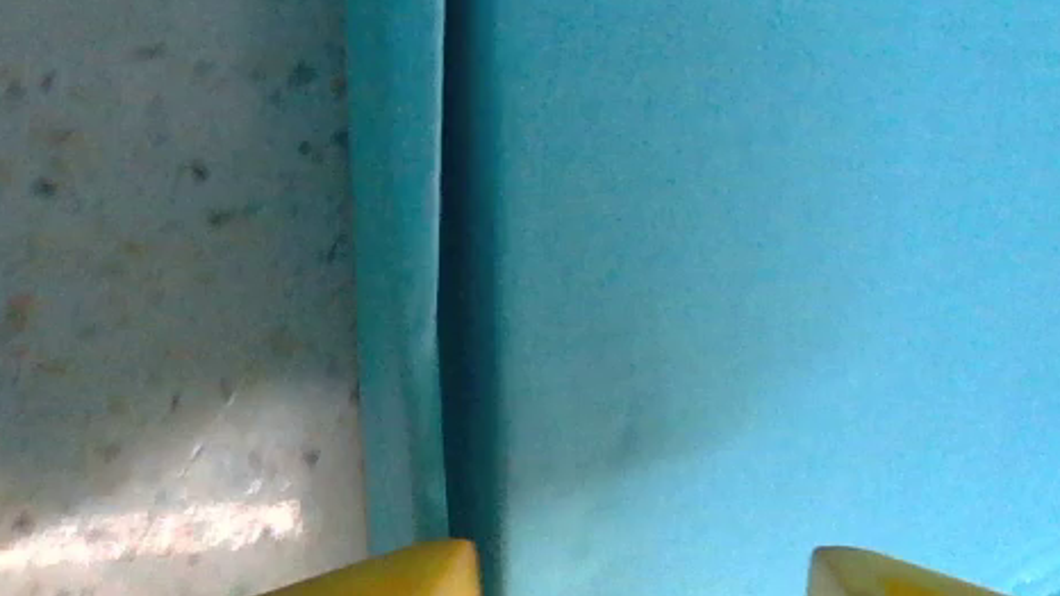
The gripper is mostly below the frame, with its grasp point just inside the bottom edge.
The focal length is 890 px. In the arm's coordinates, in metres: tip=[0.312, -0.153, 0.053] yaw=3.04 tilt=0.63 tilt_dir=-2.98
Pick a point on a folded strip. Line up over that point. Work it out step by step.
Folded strip: at (399, 224)
Where the gripper would land: (604, 557)
Offset right in the picture ≈ -0.017 m
Offset up in the picture ≈ 0.039 m
Picture right, in the arm's axes = (cos(yaw), sin(yaw)) = (cos(3.04), sin(3.04)) = (-0.995, 0.101)
Picture up, in the arm's axes = (-sin(yaw), cos(yaw)) = (-0.101, -0.995)
Move = offset right × picture right + offset up × picture up = -0.017 × (-0.995, 0.101) + 0.039 × (-0.101, -0.995) = (0.013, -0.041) m
Goal = tip + move = (0.312, -0.153) + (0.013, -0.041) = (0.325, -0.194) m
Distance to move = √(0.013² + (-0.041)²) = 0.043 m
Lined up before moving (within 0.02 m)? 0.043 ≥ 0.02, so no
